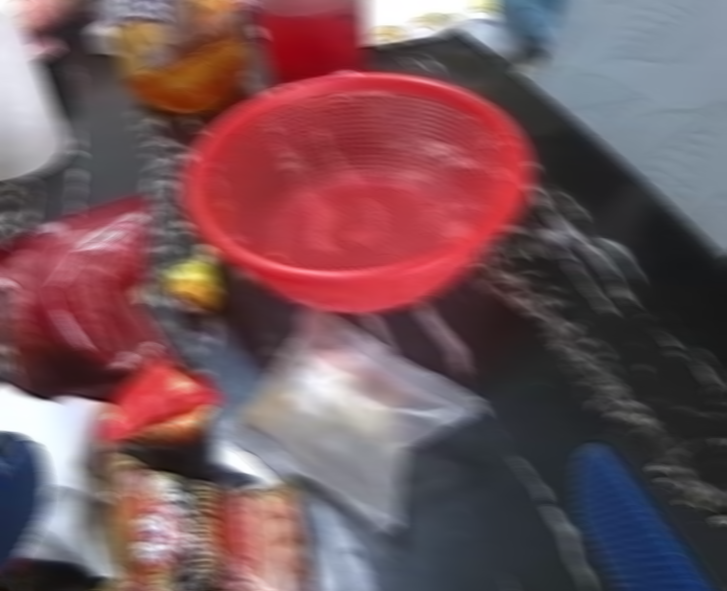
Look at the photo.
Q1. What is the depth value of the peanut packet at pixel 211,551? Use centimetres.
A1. ~19.3 centimeters

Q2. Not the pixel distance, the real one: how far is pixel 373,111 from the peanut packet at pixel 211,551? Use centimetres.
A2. ~28.7 centimeters

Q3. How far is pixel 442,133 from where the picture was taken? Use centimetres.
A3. ~38.4 centimeters

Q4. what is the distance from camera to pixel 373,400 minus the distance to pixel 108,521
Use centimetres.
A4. ~3.9 centimeters

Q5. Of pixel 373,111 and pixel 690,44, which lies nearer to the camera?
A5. Pixel 373,111

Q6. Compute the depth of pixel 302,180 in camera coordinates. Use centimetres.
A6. ~40.0 centimeters

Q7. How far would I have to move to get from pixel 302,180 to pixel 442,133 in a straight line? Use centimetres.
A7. ~9.3 centimeters

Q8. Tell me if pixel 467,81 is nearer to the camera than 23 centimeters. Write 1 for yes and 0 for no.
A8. 0

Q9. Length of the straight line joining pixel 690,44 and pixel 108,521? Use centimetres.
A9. ~62.8 centimeters

